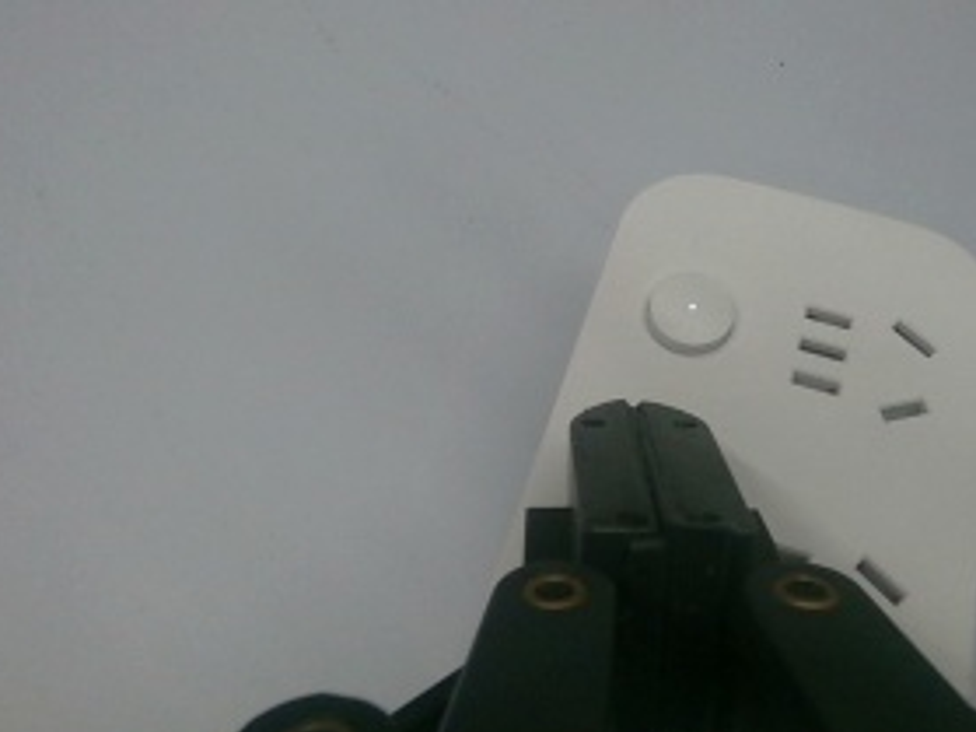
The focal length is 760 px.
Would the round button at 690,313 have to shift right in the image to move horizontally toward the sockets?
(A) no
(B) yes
(B)
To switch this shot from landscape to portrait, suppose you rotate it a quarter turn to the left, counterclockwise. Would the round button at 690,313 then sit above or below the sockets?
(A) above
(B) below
(B)
